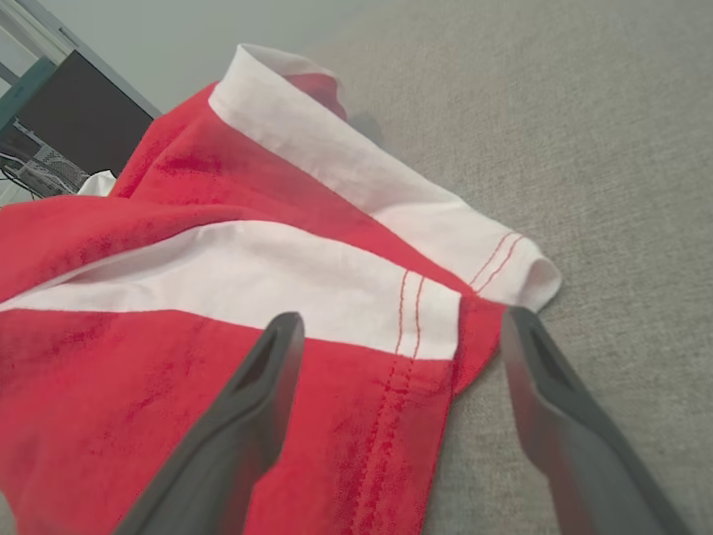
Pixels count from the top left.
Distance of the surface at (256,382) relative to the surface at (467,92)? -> Measured in 3D, the distance from the surface at (467,92) to the surface at (256,382) is 16.3cm.
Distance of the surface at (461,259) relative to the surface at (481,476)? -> Measured in 3D, the distance from the surface at (481,476) to the surface at (461,259) is 6.0cm.
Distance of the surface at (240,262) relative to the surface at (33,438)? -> Measured in 3D, the distance from the surface at (33,438) to the surface at (240,262) is 9.0cm.
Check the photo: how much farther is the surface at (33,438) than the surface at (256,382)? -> The extra depth of the surface at (33,438) over the surface at (256,382) is 8.1cm.
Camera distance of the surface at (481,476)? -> The z-distance from the camera to the surface at (481,476) is 11.7cm.
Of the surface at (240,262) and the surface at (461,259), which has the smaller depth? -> Checking the surface at (240,262) against the surface at (461,259), the one with less depth is the surface at (461,259).
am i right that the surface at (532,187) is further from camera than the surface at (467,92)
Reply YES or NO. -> NO.
